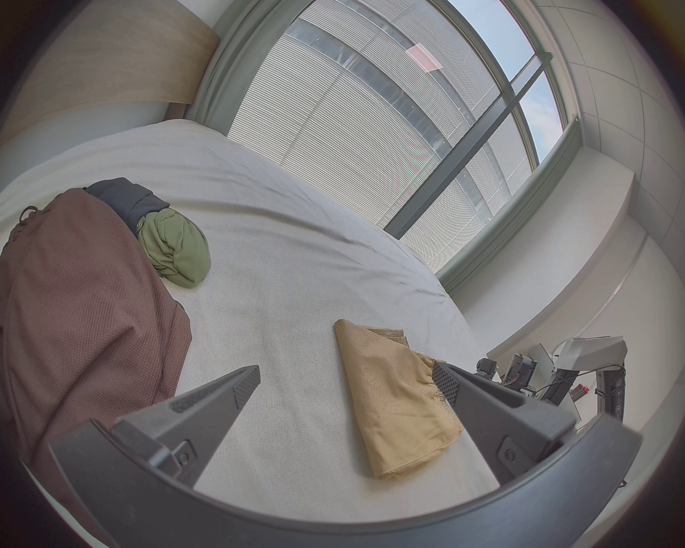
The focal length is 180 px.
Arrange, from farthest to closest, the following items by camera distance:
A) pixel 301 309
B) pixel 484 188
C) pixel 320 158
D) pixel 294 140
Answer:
pixel 484 188 > pixel 320 158 > pixel 294 140 > pixel 301 309

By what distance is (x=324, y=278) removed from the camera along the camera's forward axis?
42.1 cm

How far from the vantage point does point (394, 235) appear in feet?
4.69

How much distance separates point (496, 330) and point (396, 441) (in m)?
1.93

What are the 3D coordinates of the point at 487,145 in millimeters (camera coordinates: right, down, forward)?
(1147, -1025, 1034)

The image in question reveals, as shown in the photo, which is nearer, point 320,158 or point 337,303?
point 337,303

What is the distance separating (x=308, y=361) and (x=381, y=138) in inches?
52.06

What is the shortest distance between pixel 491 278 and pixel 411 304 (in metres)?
1.63

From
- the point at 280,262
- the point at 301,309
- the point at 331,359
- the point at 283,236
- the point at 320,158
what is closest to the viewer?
the point at 331,359

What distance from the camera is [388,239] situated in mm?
1181

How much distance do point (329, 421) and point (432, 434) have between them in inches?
6.43

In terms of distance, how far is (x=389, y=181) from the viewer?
49.26 inches

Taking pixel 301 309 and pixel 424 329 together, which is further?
pixel 424 329

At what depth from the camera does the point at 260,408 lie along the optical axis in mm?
169

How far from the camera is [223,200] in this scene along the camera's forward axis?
0.37m

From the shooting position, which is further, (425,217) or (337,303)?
(425,217)

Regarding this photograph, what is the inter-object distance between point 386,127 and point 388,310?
1.18m

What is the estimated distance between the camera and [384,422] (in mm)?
205

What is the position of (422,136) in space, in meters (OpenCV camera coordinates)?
(0.564, -0.975, 1.054)

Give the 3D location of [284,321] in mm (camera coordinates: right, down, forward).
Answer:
(-90, 74, 275)

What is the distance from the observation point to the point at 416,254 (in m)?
1.51

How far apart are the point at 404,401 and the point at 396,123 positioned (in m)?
1.42

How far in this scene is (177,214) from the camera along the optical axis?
0.22 m
